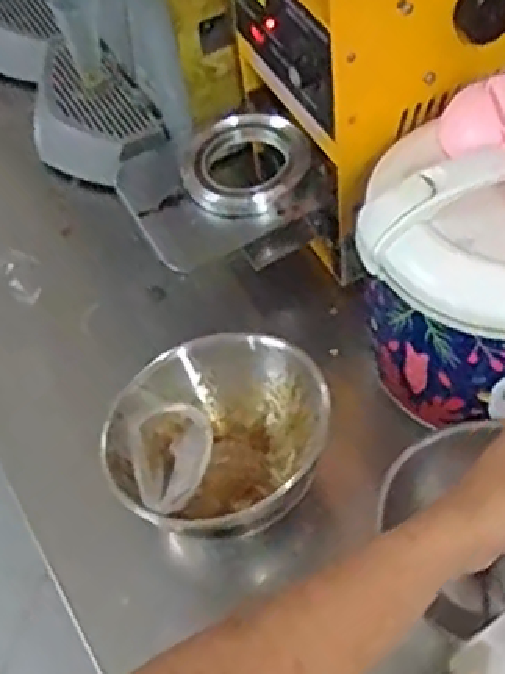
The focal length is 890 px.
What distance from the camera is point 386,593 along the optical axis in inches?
19.56

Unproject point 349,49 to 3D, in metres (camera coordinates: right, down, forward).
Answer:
(0.081, -0.238, 0.730)

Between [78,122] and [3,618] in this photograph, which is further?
[3,618]

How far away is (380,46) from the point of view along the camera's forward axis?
2.425ft

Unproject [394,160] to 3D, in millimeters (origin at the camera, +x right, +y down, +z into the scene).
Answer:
(126, -156, 777)

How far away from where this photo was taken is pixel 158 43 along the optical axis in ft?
3.542

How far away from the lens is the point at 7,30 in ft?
4.007

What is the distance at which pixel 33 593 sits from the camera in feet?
5.783

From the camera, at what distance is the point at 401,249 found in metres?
0.702

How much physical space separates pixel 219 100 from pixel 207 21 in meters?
0.101

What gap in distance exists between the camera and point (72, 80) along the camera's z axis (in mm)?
1098

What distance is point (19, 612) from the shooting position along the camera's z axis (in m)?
1.754

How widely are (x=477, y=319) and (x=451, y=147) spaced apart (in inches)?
5.73

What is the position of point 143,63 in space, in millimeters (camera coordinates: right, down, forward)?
(-134, -336, 1096)

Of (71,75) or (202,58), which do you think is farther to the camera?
(71,75)

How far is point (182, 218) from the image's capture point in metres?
0.908

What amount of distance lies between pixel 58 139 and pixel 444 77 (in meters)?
0.520

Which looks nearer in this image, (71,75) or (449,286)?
(449,286)

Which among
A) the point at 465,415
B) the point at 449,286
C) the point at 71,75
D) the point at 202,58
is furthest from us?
the point at 71,75

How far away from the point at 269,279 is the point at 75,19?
40.2 cm

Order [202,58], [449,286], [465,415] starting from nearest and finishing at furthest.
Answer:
[449,286] → [465,415] → [202,58]

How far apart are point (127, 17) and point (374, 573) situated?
79.6cm

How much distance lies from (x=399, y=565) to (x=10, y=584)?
141.7 cm
